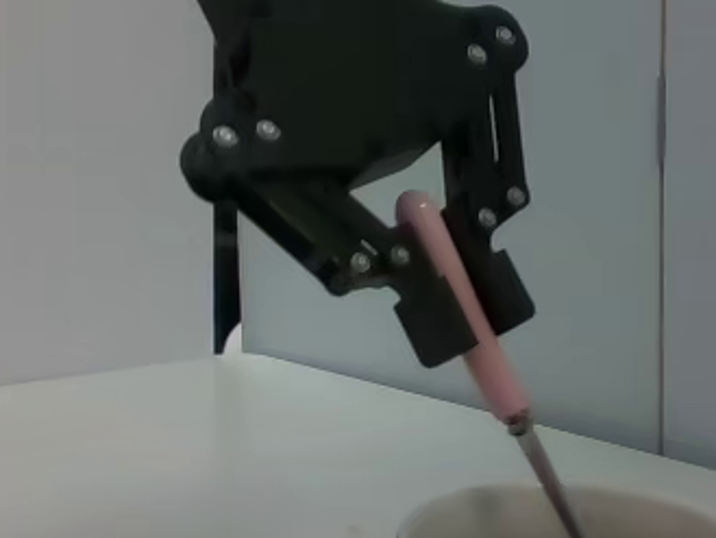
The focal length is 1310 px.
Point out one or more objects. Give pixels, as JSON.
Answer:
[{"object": "pink spoon", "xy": [466, 299]}]

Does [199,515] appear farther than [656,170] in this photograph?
No

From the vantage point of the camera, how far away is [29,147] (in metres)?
0.91

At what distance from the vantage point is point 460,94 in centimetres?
31.7

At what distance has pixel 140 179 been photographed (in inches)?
38.08

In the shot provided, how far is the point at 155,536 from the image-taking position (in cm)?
58.7

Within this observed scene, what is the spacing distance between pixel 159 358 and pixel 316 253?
0.70 meters

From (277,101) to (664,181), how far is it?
438 millimetres

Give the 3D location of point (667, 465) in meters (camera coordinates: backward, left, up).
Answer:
(-0.701, -0.165, -0.104)

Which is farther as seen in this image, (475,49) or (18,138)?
(18,138)

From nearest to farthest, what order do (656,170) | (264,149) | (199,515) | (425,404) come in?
(264,149)
(199,515)
(656,170)
(425,404)

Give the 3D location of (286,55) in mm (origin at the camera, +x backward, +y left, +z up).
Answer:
(-306, 17, 50)

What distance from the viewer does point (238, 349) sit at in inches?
41.49

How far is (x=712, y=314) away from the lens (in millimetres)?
686

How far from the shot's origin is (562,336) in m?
0.77

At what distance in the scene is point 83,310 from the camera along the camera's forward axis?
94.7 cm

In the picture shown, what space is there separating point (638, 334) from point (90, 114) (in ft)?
1.41
